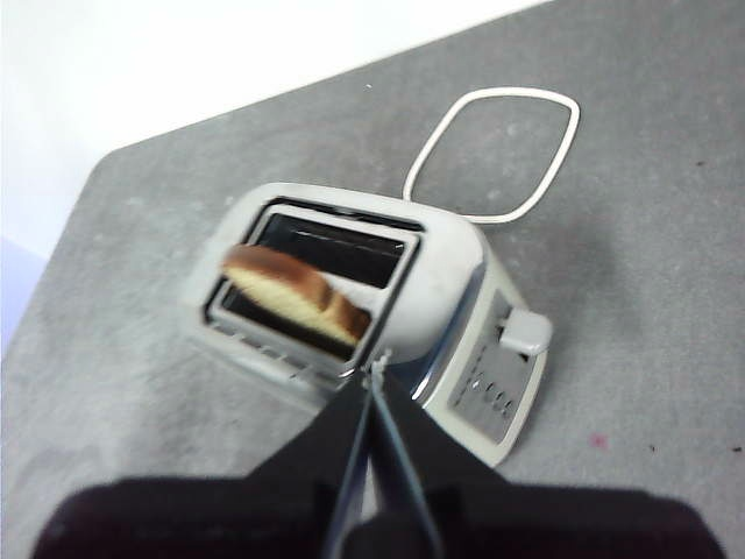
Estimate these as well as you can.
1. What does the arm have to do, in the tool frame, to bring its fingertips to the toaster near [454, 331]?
right 0.043 meters / down 0.067 meters / forward 0.159 meters
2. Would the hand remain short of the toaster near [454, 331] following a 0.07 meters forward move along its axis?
yes
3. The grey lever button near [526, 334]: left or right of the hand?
right
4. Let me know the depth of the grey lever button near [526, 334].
about 0.329 meters
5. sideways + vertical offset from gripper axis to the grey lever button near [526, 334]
right 0.091 meters / down 0.080 meters
